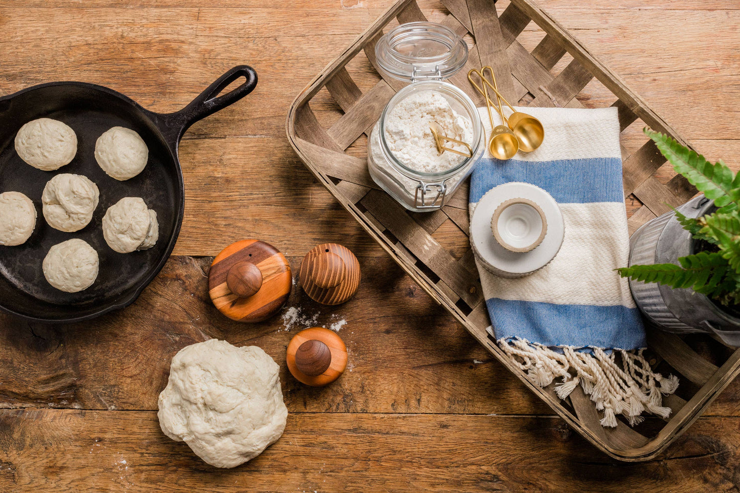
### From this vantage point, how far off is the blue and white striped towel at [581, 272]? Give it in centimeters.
Approx. 56 cm

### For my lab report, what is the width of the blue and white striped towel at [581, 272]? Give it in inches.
Approx. 6 in

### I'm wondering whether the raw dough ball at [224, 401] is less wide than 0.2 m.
Yep

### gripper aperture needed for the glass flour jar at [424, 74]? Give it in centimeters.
Approx. 10 cm

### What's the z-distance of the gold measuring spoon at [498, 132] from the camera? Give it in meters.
Approx. 0.57 m

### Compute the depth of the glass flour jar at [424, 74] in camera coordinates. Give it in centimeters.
Approx. 57 cm

